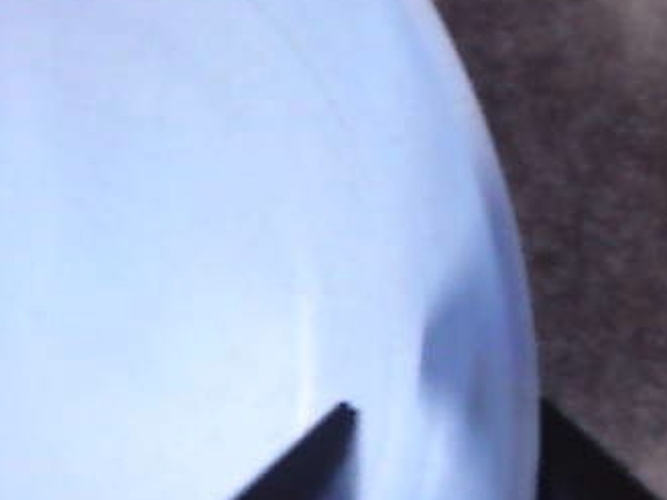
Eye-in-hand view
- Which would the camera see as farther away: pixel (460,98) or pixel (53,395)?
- pixel (53,395)
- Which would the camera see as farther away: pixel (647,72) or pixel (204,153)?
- pixel (204,153)
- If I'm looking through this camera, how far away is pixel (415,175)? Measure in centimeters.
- roughly 12.1 centimeters
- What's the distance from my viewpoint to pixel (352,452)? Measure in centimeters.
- roughly 11.2 centimeters
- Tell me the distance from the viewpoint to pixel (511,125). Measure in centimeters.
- roughly 12.5 centimeters
